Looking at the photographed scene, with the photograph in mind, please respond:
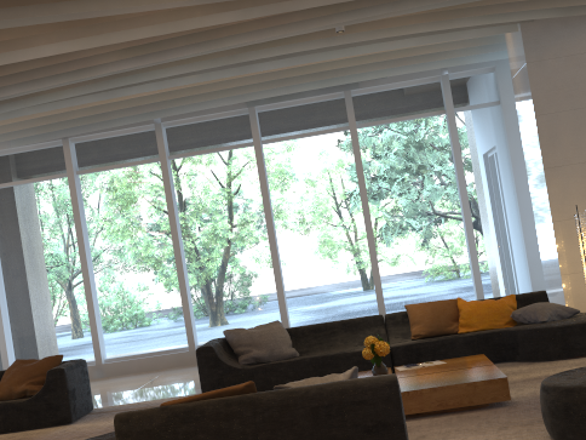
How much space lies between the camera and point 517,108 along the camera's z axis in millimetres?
13793

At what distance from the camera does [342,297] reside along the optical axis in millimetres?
15389

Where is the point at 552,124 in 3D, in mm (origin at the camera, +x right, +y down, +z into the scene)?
(3013, -1111, 12606)

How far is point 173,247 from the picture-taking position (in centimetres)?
1534

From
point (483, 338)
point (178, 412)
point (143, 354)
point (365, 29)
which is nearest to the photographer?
point (178, 412)

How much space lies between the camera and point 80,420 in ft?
35.5

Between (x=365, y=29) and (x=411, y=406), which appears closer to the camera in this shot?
(x=411, y=406)

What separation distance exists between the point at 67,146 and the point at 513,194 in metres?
6.43

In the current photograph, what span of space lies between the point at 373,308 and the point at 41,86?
242 inches

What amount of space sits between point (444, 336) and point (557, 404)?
4461 mm

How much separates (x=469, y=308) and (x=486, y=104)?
5.18m

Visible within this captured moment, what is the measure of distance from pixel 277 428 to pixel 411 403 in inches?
79.9

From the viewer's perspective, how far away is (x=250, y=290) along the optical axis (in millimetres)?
15485

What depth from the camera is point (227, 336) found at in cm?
1112

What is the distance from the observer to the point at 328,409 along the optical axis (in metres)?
6.09

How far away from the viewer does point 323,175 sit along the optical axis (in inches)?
608

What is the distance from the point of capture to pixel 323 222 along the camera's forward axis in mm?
15432

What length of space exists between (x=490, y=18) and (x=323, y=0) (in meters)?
2.93

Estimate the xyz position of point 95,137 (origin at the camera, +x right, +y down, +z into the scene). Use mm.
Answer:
(-2895, -1203, 15602)

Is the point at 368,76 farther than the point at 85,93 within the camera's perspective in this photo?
Yes

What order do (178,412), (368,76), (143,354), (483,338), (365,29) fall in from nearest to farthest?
(178,412) → (483,338) → (365,29) → (368,76) → (143,354)

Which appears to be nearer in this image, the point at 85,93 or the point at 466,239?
the point at 85,93

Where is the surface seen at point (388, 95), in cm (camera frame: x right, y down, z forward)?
(135, -178, 1541)
